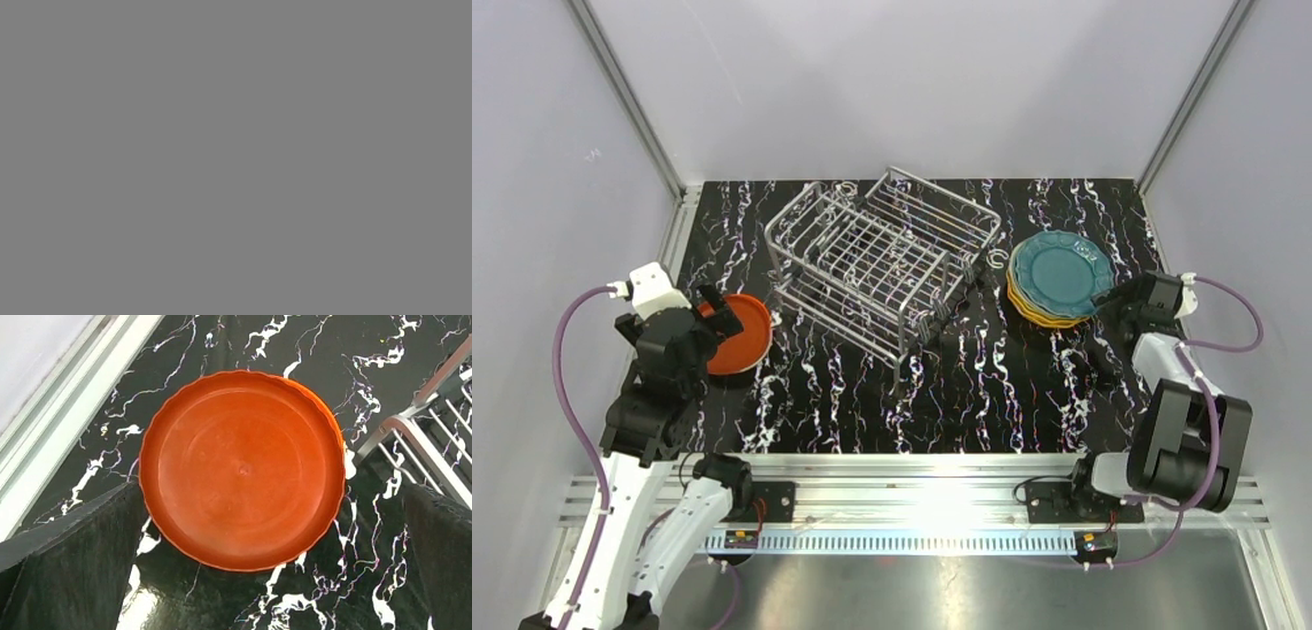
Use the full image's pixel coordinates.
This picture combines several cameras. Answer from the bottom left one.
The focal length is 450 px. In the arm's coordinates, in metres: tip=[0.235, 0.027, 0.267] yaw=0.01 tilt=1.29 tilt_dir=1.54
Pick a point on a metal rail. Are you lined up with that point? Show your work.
Metal rail: at (65, 402)
Going straight down, the gripper lands at: (235, 585)
Gap right in the image: about -0.177 m
Gap up in the image: about 0.169 m
Image right, in the arm's axes = (cos(yaw), sin(yaw)) = (cos(0.01), sin(0.01)) = (1.000, 0.010)
Image up, in the arm's axes = (-sin(yaw), cos(yaw)) = (-0.010, 1.000)
Move = gap right * image right + gap up * image up = -0.177 * (1.000, 0.010) + 0.169 * (-0.010, 1.000) = (-0.179, 0.167) m
New position = tip + move = (0.235, 0.027) + (-0.179, 0.167) = (0.056, 0.194) m
Length of the move = sqrt((-0.179)^2 + 0.167^2) = 0.245 m
Lined up (within 0.02 m)? 0.245 >= 0.02, so no
